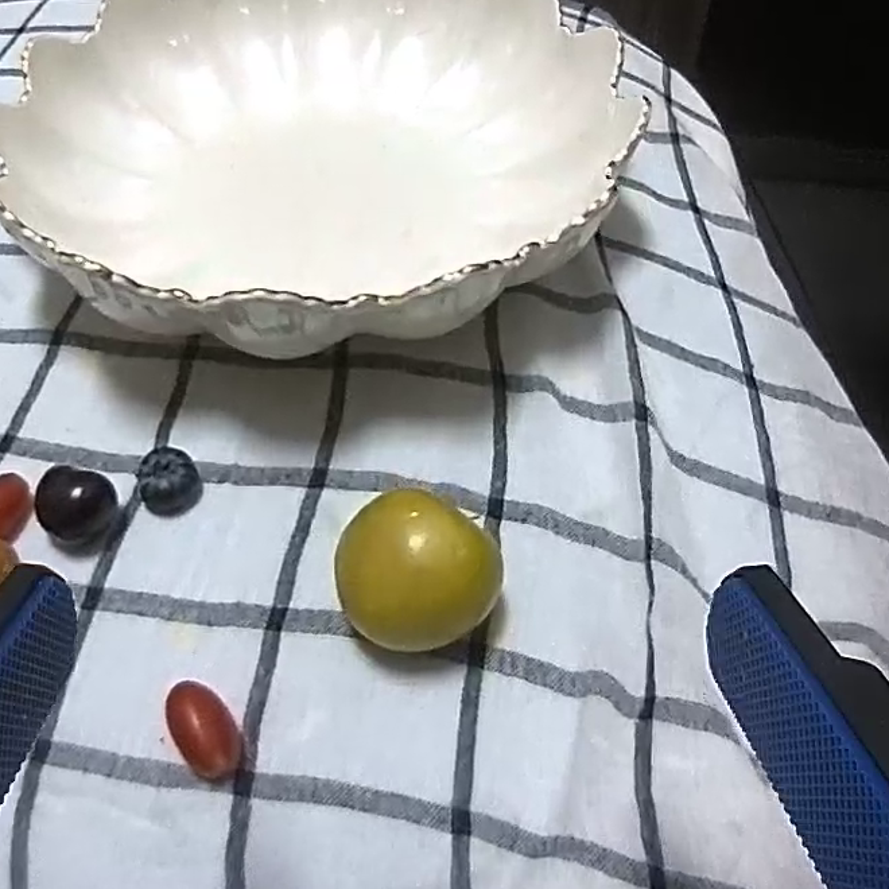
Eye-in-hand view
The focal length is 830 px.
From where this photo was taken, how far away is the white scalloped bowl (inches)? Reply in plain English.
The white scalloped bowl lies at roughly 15.6 in from the camera.
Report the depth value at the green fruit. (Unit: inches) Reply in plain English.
Measured from the camera, the green fruit is 8.5 in away.
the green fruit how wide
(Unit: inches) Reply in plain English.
For the green fruit, the width is 1.8 in.
